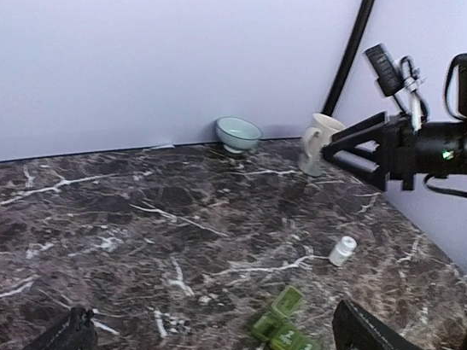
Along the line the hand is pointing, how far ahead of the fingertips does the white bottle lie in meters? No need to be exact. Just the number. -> 0.29
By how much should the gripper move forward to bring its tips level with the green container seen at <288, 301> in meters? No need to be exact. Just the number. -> 0.19
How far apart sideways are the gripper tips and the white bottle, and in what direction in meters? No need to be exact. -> right: 0.22
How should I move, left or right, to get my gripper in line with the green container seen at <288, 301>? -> right
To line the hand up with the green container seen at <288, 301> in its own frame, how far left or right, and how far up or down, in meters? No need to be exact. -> right: 0.10, down: 0.21
